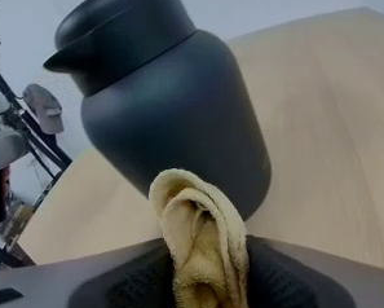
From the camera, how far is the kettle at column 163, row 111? The depth at the kettle at column 163, row 111 is 100 millimetres.
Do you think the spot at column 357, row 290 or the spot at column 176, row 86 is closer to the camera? For the spot at column 357, row 290 versus the spot at column 176, row 86, closer to the camera is the spot at column 357, row 290.
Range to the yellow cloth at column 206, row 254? From the lens, the yellow cloth at column 206, row 254 is about 95 millimetres away.
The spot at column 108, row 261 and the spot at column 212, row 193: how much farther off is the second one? The depth of the spot at column 212, row 193 exceeds that of the spot at column 108, row 261 by 20 millimetres.
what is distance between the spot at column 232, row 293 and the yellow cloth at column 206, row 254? The actual distance between the spot at column 232, row 293 and the yellow cloth at column 206, row 254 is close to 25 millimetres.
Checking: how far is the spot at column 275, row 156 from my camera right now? From the look of it, the spot at column 275, row 156 is 237 millimetres from the camera.
